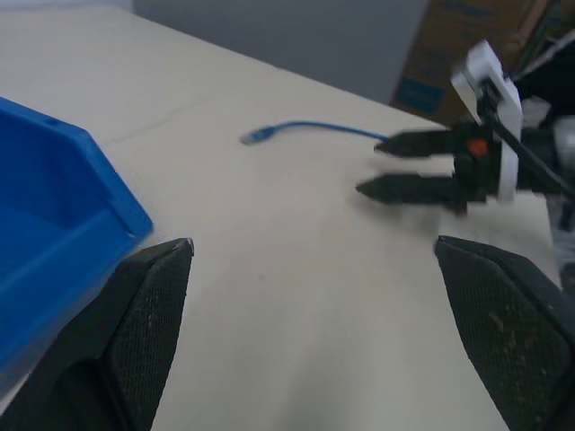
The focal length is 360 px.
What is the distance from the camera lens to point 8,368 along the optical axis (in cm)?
15.7

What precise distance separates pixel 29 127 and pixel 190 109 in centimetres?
24.6

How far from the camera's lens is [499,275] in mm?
72

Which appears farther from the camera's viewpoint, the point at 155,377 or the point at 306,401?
the point at 306,401

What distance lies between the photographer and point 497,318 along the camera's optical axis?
0.072 metres

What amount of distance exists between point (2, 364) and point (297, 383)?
0.130m

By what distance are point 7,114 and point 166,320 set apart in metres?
0.174

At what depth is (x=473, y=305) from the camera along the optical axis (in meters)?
0.081

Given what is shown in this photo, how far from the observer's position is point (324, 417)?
0.174 m

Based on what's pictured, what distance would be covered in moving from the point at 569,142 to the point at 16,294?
0.329 m

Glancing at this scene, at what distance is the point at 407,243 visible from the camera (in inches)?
11.70

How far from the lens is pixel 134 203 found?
0.656 ft

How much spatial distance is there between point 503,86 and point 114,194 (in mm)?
240

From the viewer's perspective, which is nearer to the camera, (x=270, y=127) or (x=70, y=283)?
(x=70, y=283)

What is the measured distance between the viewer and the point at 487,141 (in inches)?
10.11

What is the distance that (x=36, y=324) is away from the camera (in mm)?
148

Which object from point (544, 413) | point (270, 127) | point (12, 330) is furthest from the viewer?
point (270, 127)

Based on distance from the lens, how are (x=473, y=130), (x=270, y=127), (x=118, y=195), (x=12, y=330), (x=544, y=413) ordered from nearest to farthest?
(x=544, y=413), (x=12, y=330), (x=118, y=195), (x=473, y=130), (x=270, y=127)

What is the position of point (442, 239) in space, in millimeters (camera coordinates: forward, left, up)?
(102, -45, -6)

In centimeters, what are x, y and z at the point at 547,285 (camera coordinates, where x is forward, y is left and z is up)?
(6.7, -5.0, -1.3)

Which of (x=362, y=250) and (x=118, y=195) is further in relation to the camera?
(x=362, y=250)

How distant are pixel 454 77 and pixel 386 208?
12.8 cm

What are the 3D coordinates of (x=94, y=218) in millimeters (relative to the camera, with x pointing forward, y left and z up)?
(180, 99, -1)
